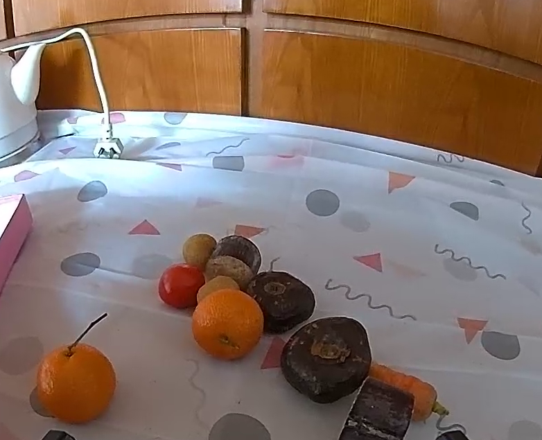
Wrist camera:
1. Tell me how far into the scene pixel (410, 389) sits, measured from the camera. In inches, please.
7.8 inches
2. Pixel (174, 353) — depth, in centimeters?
22.8 centimeters
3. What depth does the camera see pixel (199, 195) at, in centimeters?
39.1 centimeters
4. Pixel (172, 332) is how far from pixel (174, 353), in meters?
0.018 meters
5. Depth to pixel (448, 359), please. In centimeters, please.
23.8 centimeters
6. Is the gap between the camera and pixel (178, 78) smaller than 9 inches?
no
